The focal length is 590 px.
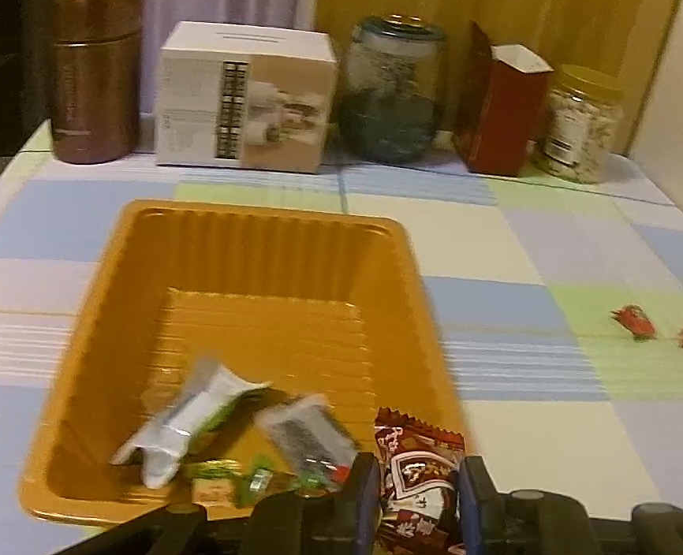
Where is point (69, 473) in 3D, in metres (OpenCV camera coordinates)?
(-0.134, 0.091, 0.253)

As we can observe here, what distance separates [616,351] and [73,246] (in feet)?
1.568

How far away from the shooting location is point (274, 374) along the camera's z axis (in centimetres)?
39.5

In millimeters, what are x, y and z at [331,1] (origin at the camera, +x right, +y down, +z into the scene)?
(-21, -349, 688)

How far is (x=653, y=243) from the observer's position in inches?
24.43

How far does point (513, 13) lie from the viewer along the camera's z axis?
2.339ft

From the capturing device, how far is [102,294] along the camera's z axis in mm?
338

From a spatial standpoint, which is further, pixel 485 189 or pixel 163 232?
pixel 485 189

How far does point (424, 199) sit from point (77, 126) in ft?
1.297

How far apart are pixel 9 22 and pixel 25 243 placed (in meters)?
0.448

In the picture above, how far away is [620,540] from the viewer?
0.272 feet

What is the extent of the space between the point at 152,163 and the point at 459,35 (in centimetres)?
42.1

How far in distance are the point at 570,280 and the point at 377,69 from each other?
314mm

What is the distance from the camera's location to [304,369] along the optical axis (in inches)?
15.83

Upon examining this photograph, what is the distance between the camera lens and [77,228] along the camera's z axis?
51.3 centimetres

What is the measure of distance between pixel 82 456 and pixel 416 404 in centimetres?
18.6

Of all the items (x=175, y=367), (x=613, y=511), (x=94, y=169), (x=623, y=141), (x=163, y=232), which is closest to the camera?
(x=613, y=511)

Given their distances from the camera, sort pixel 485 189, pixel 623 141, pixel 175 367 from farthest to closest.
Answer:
1. pixel 623 141
2. pixel 485 189
3. pixel 175 367

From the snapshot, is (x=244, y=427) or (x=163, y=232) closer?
(x=244, y=427)

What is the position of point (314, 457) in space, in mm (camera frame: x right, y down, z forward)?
(-16, 99, 314)

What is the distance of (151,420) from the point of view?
0.316 metres

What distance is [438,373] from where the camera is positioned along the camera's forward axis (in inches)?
12.70

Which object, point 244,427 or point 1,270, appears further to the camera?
point 1,270
